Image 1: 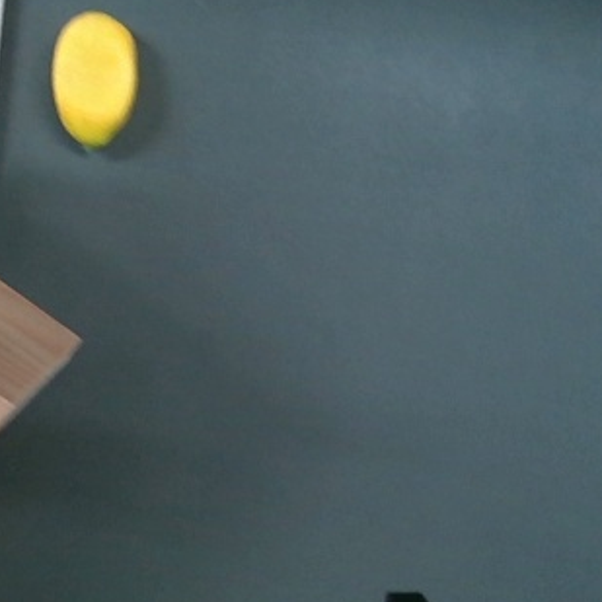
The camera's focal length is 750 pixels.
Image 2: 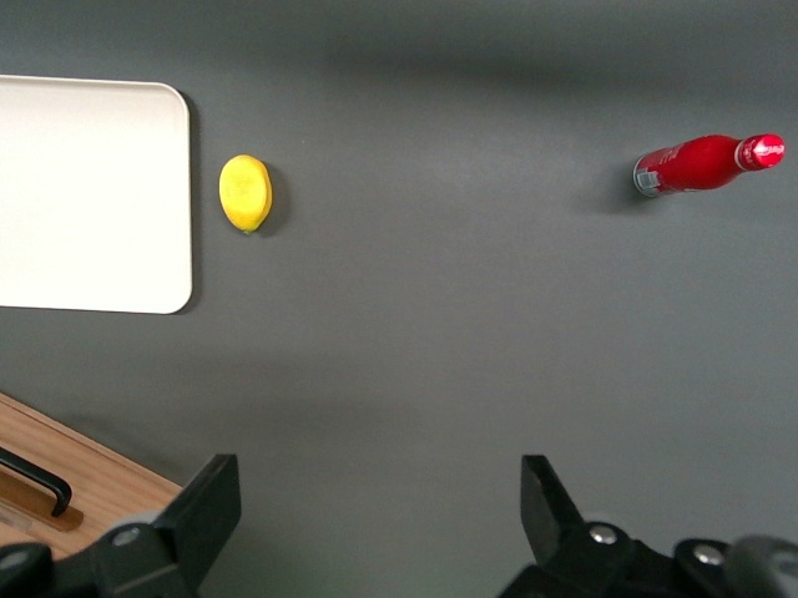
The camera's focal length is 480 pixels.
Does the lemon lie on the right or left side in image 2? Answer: left
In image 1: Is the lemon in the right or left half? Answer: left
